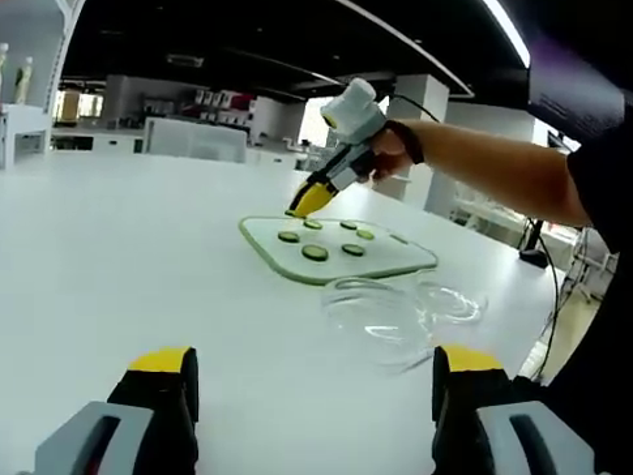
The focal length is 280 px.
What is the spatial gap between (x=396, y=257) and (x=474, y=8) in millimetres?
3208

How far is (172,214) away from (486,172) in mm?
436

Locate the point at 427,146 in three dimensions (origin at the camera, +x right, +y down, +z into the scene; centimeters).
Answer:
(14.9, -11.9, 33.4)

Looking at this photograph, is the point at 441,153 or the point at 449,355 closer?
the point at 449,355

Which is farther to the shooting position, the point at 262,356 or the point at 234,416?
the point at 262,356

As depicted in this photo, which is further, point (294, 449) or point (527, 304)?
point (527, 304)

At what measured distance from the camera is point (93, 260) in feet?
0.661

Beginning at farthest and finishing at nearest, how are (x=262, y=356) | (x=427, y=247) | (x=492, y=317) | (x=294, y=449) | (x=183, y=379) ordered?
(x=427, y=247) > (x=492, y=317) > (x=262, y=356) > (x=294, y=449) > (x=183, y=379)

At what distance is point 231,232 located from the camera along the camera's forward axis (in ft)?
1.185

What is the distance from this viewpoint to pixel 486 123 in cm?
419.0

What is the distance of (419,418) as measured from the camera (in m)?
0.135

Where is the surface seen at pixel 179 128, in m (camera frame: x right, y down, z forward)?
(-0.603, -0.467, 1.035)

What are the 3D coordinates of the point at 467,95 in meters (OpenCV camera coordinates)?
(2.999, -2.709, 4.301)

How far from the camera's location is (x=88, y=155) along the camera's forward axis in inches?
26.44

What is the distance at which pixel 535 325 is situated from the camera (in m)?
0.257

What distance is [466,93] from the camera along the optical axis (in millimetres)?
4220

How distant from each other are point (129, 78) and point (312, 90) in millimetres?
4167

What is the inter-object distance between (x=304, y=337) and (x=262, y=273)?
100 mm

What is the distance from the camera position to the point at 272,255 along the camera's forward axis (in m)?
0.309

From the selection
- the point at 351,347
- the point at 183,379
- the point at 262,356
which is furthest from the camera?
the point at 351,347

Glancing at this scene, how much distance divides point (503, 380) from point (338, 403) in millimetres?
101

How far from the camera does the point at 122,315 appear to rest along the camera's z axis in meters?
0.157

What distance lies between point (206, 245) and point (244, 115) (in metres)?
5.969
